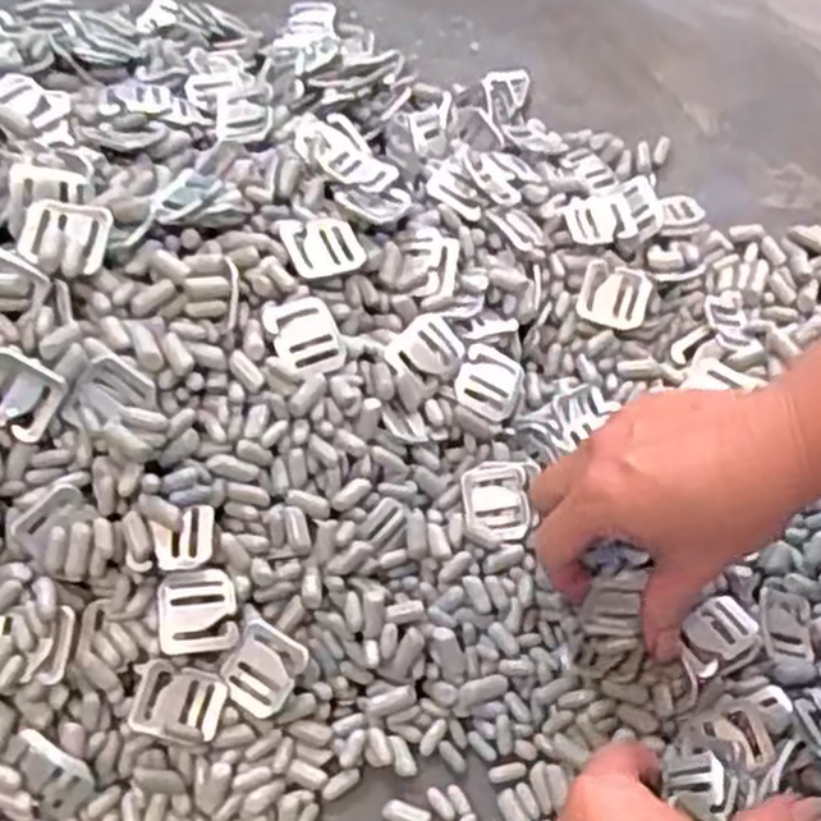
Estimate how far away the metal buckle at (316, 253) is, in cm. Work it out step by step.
Opposite edges: (284, 250), (365, 250)
True size ≈ 3.8 cm
Apparent size = 365 − 284 = 81 px
Focal length ≈ 990 px
Depth = focal length × true size ÷ apparent size = 990 × 3.8 ÷ 81 = 46.4 cm
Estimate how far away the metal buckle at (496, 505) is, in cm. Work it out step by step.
Opposite edges: (495, 461), (495, 549)
True size ≈ 4.1 cm
Apparent size = 549 − 461 = 88 px
Depth = focal length × true size ÷ apparent size = 990 × 4.1 ÷ 88 = 46.1 cm
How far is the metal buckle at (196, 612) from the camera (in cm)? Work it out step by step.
Opposite edges: (196, 571), (196, 656)
True size ≈ 3.5 cm
Apparent size = 656 − 571 = 85 px
Depth = focal length × true size ÷ apparent size = 990 × 3.5 ÷ 85 = 40.8 cm
